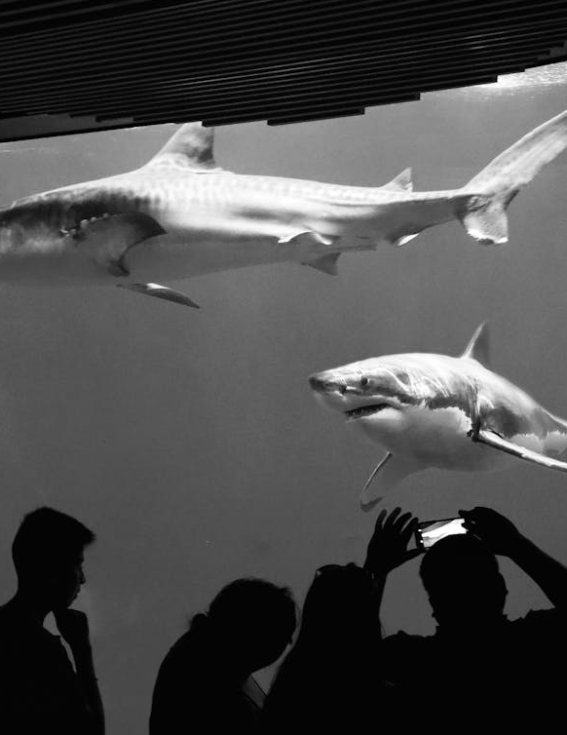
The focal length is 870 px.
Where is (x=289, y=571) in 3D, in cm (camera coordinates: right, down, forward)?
(20, 652, 2746)

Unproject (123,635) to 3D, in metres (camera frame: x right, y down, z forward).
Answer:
(-3.75, 6.27, 20.11)

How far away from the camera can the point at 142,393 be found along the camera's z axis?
83.5 feet

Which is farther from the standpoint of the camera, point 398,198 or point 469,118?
point 469,118

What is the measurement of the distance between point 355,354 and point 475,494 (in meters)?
5.98

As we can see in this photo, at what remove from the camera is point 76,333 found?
25.5 meters

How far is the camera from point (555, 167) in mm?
25343

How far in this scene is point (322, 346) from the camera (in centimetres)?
2884

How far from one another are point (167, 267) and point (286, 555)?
2424cm

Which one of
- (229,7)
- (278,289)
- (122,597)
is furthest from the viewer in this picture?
(278,289)

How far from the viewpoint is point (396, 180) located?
4450 mm

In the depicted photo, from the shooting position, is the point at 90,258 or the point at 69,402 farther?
the point at 69,402

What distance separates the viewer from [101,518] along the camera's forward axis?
23403mm

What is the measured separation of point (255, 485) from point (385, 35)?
2465cm

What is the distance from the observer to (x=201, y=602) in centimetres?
2256

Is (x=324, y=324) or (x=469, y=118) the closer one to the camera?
(x=469, y=118)

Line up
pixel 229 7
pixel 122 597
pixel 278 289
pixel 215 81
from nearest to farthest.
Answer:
pixel 229 7 < pixel 215 81 < pixel 122 597 < pixel 278 289

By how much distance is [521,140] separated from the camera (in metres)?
4.20

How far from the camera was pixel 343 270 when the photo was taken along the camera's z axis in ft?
97.7

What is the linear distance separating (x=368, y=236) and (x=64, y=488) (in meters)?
20.6

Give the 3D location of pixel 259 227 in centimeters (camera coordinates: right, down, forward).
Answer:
(-12, -69, 431)

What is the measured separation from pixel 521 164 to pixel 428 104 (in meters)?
18.4

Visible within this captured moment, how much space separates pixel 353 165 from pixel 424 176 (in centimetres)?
223
